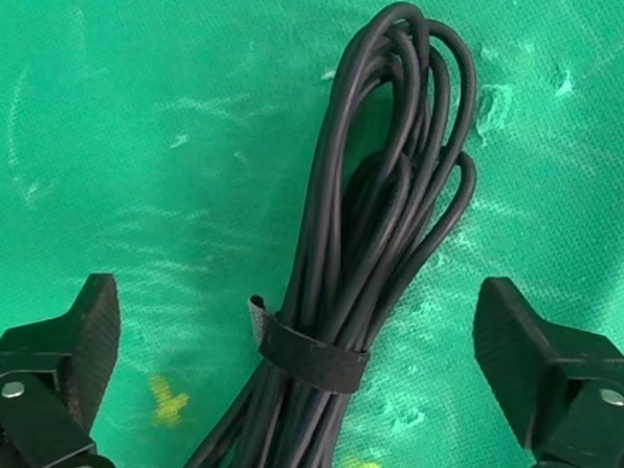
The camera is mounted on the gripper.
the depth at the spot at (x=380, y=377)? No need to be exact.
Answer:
0.19 metres.
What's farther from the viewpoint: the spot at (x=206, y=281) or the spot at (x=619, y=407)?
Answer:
The spot at (x=206, y=281).
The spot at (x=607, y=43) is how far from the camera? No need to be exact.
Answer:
0.18 metres.
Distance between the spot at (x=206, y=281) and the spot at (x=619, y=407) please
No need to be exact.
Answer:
0.12 metres.
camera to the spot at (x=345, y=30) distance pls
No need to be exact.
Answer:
0.18 metres.
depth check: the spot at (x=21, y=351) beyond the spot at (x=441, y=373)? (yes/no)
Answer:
No.
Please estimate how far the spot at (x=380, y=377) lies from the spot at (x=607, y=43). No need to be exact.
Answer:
0.12 metres.
